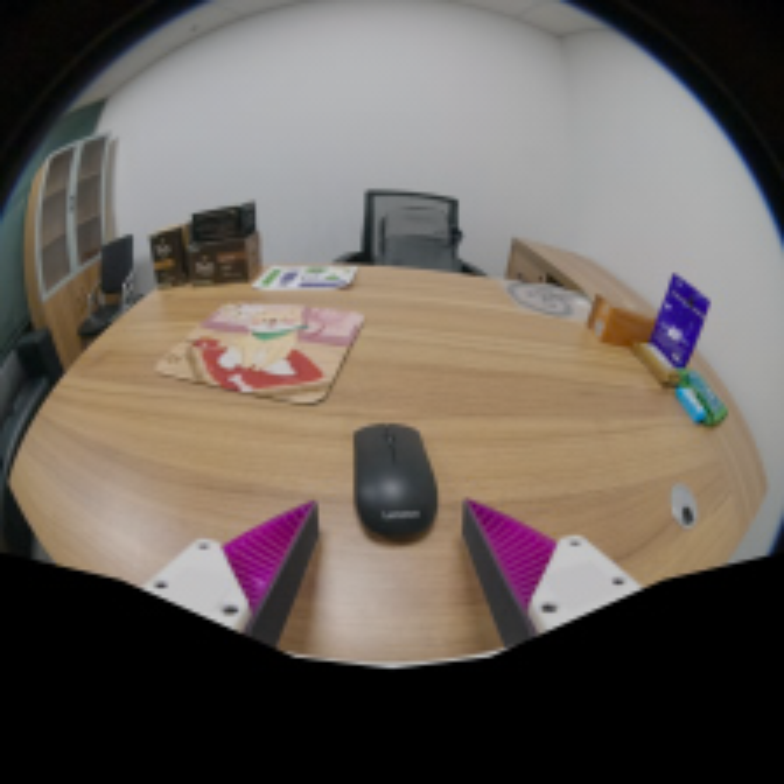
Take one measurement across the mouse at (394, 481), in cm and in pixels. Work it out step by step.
Actual size ≈ 5.5 cm
Endpoints: (355, 481), (432, 481)
Size in pixels = 432 − 355 = 77 px
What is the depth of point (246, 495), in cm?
21.6
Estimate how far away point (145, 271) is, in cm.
158.0
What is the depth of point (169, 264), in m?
0.511
